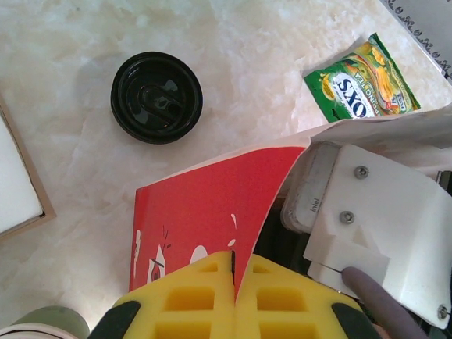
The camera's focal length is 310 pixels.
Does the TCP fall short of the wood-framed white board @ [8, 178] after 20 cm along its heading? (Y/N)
N
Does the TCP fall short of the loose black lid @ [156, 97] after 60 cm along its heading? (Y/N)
N
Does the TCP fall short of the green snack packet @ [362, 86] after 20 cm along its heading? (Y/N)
Y
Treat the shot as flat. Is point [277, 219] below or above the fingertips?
above
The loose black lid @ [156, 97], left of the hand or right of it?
left
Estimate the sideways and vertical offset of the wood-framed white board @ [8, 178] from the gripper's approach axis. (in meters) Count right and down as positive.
[-0.174, 0.045]
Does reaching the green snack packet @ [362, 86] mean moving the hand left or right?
right
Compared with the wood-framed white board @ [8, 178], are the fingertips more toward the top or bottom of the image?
bottom
